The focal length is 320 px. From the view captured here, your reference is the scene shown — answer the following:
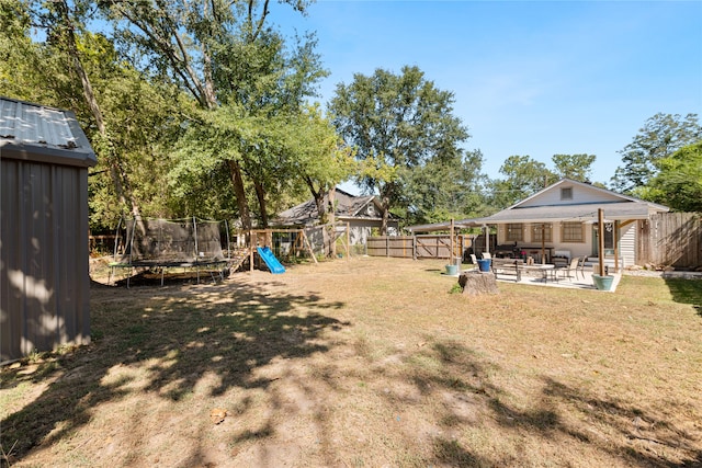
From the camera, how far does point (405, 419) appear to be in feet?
9.30

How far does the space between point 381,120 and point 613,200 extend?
63.9 feet

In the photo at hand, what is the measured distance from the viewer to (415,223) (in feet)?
101

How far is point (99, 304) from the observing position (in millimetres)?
7457

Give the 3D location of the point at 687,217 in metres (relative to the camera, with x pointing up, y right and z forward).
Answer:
(0.64, 13.01, 12.56)

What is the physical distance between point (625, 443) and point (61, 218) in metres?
6.57

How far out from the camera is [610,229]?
14547 millimetres

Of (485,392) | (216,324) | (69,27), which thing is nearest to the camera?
(485,392)

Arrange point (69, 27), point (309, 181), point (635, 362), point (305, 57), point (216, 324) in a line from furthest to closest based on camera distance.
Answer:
1. point (309, 181)
2. point (305, 57)
3. point (69, 27)
4. point (216, 324)
5. point (635, 362)

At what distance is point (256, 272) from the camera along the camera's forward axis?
14031 mm

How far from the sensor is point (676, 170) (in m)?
14.4

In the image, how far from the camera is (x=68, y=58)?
38.7 ft

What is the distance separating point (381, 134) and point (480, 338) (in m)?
27.8

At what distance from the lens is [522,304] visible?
23.7ft

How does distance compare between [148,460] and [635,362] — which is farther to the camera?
[635,362]

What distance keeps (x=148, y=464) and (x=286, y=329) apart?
131 inches

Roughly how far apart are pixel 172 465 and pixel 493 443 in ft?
7.68

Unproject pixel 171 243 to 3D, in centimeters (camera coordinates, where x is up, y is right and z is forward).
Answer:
(-37, -663, 1201)

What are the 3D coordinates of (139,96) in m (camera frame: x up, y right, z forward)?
(5.57, -8.58, 13.19)

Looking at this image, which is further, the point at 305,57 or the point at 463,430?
the point at 305,57

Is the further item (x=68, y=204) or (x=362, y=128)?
(x=362, y=128)

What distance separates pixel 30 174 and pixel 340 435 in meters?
4.91

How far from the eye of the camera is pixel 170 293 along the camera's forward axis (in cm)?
914
